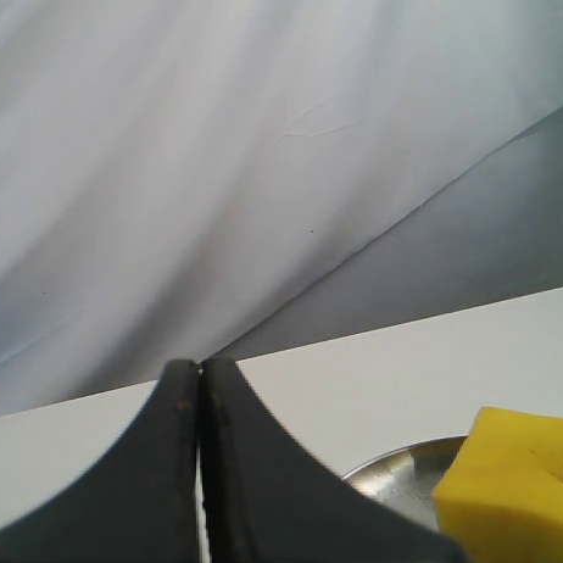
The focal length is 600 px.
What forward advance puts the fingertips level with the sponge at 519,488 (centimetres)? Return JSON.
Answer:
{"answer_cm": 6.3}
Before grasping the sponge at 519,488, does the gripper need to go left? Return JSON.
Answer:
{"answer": false}
